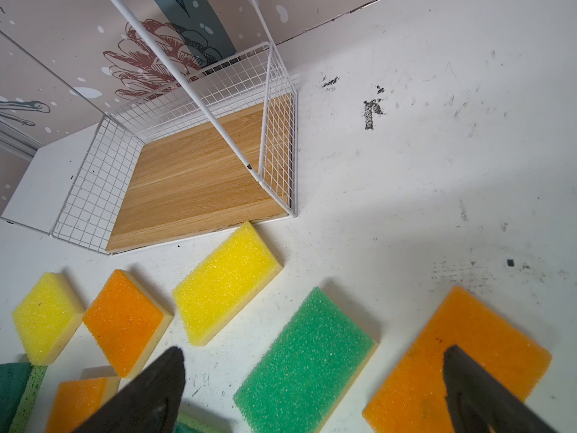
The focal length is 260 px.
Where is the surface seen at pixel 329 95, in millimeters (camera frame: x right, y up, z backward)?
(60, 161, -363)

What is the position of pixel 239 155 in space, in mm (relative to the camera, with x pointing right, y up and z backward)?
(-39, 46, -216)

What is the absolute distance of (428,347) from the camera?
0.613 ft

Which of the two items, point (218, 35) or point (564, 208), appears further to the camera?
point (218, 35)

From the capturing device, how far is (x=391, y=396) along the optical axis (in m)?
0.187

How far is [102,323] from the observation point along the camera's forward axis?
0.347m

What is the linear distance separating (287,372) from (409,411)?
0.096m

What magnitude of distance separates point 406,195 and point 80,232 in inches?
20.87

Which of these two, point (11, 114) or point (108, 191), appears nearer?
point (108, 191)

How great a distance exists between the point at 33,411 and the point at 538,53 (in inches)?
28.07

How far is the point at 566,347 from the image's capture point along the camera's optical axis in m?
0.166

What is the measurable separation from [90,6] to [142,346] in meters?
0.544

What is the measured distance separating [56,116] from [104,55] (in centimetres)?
24.5

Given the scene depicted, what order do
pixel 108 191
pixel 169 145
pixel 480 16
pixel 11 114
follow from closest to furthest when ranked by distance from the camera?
pixel 480 16, pixel 169 145, pixel 108 191, pixel 11 114

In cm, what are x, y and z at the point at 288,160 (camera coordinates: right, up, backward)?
(0.2, 6.6, -32.6)

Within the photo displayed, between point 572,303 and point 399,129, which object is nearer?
point 572,303

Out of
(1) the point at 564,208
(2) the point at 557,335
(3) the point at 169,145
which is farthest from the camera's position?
(3) the point at 169,145

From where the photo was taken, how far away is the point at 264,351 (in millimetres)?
260

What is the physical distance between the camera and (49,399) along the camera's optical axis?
0.360m

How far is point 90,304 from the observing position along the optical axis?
1.315 ft

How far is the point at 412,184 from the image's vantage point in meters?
0.260

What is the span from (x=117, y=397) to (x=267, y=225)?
0.246 meters

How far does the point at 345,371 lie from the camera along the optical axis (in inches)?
8.05
